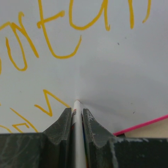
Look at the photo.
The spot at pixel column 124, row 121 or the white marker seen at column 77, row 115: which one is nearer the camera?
The white marker seen at column 77, row 115, it seems.
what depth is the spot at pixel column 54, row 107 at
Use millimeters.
Approximately 207 millimeters.
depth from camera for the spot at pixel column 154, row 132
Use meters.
Close to 0.229 meters.
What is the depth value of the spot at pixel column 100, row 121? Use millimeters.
The depth is 216 millimeters.
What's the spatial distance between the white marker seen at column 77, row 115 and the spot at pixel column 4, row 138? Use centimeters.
The distance is about 9.3 centimeters.
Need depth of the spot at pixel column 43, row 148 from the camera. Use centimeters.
It's about 3.9 centimeters away.
